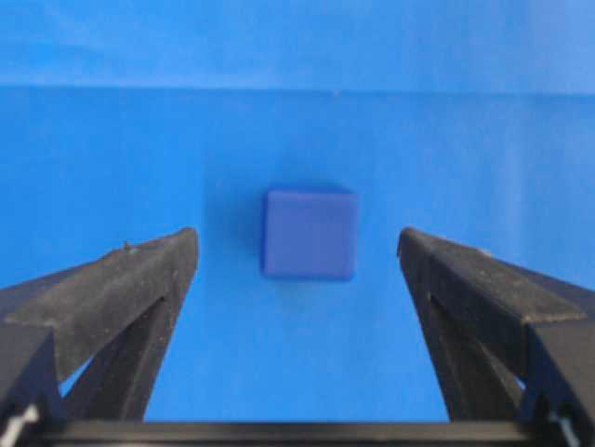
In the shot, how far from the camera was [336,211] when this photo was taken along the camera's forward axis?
24.8cm

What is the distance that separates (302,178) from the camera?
284mm

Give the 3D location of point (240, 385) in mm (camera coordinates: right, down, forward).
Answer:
(-23, 81, 291)

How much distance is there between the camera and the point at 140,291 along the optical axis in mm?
127

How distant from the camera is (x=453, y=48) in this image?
0.281m

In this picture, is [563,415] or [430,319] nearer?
[563,415]

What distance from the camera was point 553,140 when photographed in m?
0.284

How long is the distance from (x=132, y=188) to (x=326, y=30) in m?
0.119

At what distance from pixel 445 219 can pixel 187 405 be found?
0.156m

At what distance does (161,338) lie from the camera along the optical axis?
142 millimetres

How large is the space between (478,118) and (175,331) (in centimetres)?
17.9

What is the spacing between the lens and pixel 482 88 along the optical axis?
28.2 cm

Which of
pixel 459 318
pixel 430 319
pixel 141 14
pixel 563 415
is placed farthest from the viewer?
pixel 141 14

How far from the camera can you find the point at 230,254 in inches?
11.27

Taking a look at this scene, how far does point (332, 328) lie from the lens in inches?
11.41

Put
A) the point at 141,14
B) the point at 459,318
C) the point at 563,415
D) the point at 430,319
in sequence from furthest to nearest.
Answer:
the point at 141,14 → the point at 430,319 → the point at 459,318 → the point at 563,415

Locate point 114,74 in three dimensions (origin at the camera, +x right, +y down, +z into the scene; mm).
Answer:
(-81, -69, 279)

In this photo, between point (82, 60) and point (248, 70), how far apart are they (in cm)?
7.9

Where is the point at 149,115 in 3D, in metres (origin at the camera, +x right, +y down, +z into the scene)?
(-0.066, -0.050, 0.281)

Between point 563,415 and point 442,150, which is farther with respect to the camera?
point 442,150

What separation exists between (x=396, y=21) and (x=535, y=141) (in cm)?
8.8

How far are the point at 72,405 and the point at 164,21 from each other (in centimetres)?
20.2

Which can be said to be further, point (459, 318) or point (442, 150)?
point (442, 150)
